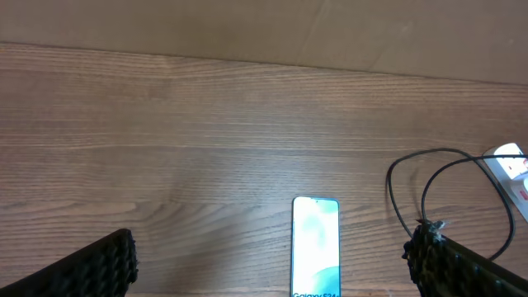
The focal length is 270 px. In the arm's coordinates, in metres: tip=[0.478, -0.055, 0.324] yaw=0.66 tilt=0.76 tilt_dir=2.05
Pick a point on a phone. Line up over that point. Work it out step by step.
Phone: pixel (316, 271)
Spot straight below the gripper: (226, 232)
Error right in the picture ≈ 0.137 m
Error up in the picture ≈ -0.056 m
Picture right, in the arm's axes = (cos(yaw), sin(yaw)) = (cos(0.66), sin(0.66)) = (0.790, 0.613)
Picture up, in the arm's axes = (-sin(yaw), cos(yaw)) = (-0.613, 0.790)
Move = error right · picture right + error up · picture up = 0.137 · (0.790, 0.613) + (-0.056) · (-0.613, 0.790) = (0.143, 0.040) m
Target = tip + move = (0.478, -0.055) + (0.143, 0.040) = (0.621, -0.015) m
Distance to move = √(0.143² + 0.040²) = 0.148 m
Lined up before the move (within 0.02 m)? 0.148 ≥ 0.02, so no
